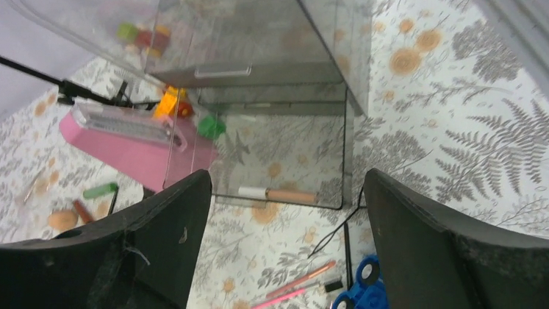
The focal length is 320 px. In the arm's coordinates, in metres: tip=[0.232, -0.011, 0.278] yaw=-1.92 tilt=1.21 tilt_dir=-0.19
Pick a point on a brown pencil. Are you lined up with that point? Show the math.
Brown pencil: pixel (330, 265)
Spot straight below the gripper: (377, 211)
Gap right in the image ≈ -0.062 m
Gap up in the image ≈ -0.064 m
Image right, in the arm's axes = (cos(yaw), sin(yaw)) = (cos(-1.92), sin(-1.92)) = (-0.342, -0.940)
Image up, in the arm's axes = (-sin(yaw), cos(yaw)) = (0.940, -0.342)
Move = gap right × image right + gap up × image up = -0.062 × (-0.342, -0.940) + (-0.064) × (0.940, -0.342) = (-0.039, 0.080) m
Goal = tip + move = (0.232, -0.011) + (-0.039, 0.080) = (0.193, 0.069) m
Length of the move = √((-0.039)² + 0.080²) = 0.089 m
Lined up (within 0.02 m)? 0.089 ≥ 0.02, so no
